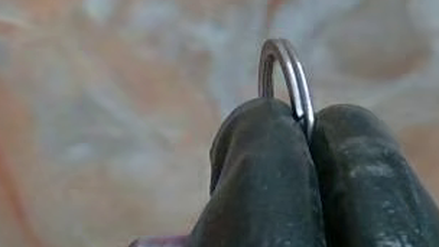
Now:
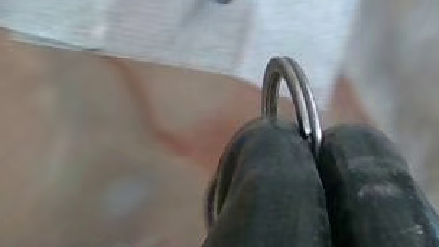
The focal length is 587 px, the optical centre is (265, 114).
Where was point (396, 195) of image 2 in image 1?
on the gripper
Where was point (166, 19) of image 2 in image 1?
out of view
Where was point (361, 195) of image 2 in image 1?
on the gripper
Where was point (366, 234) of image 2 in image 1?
on the gripper
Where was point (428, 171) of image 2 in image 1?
out of view
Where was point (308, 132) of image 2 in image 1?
on the gripper
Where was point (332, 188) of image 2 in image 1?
on the gripper
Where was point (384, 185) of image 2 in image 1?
on the gripper
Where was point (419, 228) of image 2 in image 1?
on the gripper
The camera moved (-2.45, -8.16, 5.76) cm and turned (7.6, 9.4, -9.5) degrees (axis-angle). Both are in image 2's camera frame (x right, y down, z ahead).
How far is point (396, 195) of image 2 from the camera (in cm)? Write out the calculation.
In image 1: it moves with the camera, so can't triangulate
Depth by eye ~ 6.9 cm
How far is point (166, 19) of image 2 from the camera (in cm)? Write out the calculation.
In image 1: out of view, so can't triangulate
Depth by eye ~ 13.0 cm
